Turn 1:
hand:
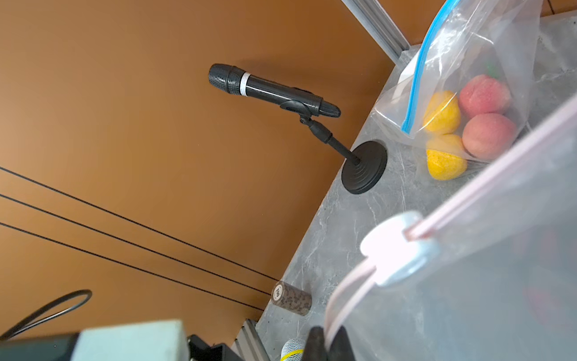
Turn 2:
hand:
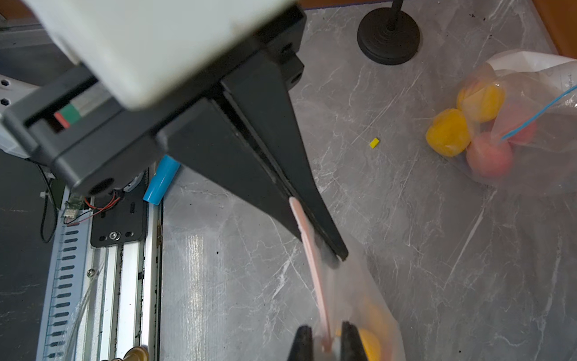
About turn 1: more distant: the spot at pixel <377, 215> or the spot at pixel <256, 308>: the spot at pixel <256, 308>
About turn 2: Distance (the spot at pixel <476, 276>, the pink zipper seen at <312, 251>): 39.0 cm
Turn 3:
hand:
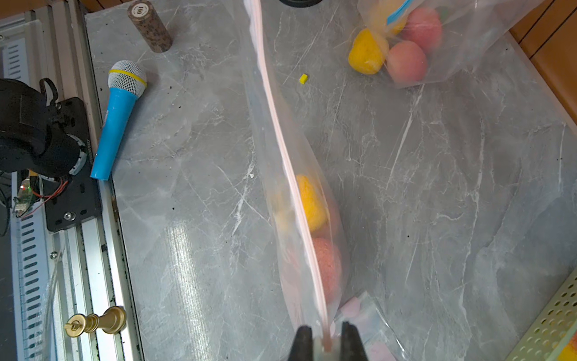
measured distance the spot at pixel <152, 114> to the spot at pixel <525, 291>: 61.2 cm
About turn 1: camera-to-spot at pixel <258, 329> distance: 67.2 cm
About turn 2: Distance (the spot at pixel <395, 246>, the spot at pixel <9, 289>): 52.0 cm
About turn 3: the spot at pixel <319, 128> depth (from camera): 47.7 cm
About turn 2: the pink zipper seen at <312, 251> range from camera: 11.0 cm
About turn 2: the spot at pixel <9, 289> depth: 45.1 cm
